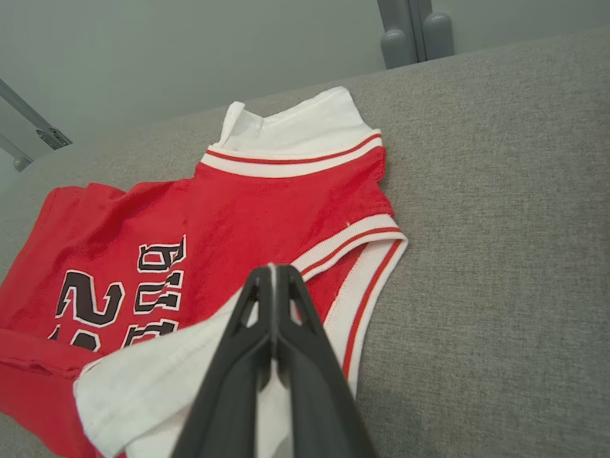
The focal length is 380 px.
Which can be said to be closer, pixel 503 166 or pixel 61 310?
pixel 503 166

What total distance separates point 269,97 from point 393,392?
1.021 ft

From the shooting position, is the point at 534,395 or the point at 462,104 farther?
the point at 462,104

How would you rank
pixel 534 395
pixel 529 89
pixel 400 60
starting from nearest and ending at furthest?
pixel 534 395 < pixel 529 89 < pixel 400 60

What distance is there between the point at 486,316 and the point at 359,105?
0.652ft

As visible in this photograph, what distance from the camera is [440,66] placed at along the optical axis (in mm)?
318

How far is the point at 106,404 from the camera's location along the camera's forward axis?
14.0cm

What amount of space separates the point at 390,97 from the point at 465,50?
0.379 metres

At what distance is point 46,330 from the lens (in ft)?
0.966

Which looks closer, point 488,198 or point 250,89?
point 488,198

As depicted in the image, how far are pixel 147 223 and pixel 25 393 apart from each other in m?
0.158

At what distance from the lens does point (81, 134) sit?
101.1cm

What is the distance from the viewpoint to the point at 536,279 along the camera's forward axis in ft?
0.610

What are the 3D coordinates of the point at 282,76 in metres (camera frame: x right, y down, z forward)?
(-0.041, -0.277, 0.705)

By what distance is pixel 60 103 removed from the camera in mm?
915

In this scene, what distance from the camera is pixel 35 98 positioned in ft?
3.027

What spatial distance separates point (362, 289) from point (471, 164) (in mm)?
102

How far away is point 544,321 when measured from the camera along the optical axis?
0.573ft

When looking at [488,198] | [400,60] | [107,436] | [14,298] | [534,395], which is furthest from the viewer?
[400,60]

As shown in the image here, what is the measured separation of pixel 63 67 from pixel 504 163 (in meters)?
0.933

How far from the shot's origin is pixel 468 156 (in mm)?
243

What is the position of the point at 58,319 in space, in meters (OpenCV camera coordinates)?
(-0.206, 0.076, 0.295)

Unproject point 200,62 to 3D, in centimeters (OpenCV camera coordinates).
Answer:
(-19.7, -31.6, 71.5)
